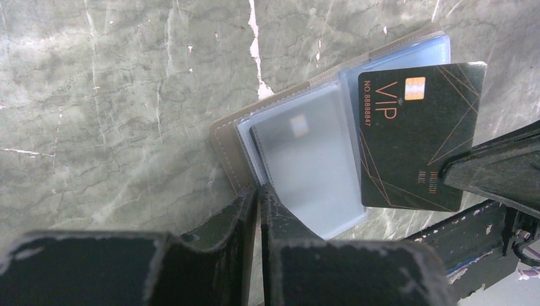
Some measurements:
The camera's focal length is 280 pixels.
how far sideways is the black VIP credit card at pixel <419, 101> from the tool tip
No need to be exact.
right by 8 centimeters
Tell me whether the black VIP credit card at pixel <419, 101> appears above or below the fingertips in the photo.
above
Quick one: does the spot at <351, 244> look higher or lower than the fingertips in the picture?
lower
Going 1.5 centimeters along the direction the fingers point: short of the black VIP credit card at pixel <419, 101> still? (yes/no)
yes
